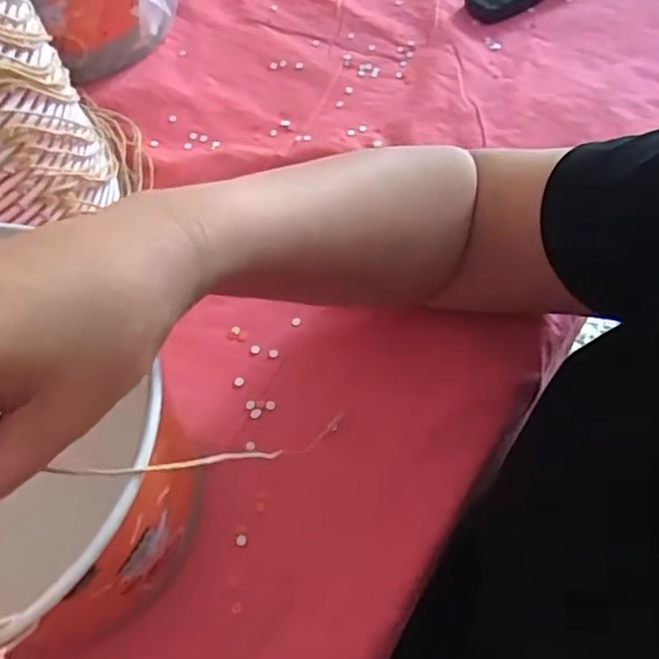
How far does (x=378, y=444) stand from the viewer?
14.26 inches

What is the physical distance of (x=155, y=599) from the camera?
12.92 inches

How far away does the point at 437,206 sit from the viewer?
12.45 inches

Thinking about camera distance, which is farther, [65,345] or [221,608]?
[221,608]

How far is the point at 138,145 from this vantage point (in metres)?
0.46

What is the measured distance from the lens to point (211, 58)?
503 mm

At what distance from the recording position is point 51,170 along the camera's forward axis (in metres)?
0.35

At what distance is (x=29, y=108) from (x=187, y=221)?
6.12 inches

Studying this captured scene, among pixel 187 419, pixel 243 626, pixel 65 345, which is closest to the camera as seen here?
pixel 65 345

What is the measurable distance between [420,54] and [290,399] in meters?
0.29

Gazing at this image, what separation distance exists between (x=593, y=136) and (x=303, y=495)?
1.012 ft

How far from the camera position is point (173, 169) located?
455 mm

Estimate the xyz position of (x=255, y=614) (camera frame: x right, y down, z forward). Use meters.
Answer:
(-0.036, 0.140, 0.332)

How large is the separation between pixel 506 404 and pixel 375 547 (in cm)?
10.6

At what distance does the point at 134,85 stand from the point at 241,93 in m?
0.08

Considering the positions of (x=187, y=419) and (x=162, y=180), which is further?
(x=162, y=180)

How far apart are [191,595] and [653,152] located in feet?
0.97

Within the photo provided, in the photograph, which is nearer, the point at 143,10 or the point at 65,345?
the point at 65,345

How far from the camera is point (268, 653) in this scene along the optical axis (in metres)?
0.33

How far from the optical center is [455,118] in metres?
0.46

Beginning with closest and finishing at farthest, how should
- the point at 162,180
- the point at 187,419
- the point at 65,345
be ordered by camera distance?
1. the point at 65,345
2. the point at 187,419
3. the point at 162,180

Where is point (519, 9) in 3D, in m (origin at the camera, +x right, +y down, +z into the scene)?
(0.153, -0.259, 0.519)

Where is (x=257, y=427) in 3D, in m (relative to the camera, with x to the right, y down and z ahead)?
(-0.040, 0.054, 0.370)
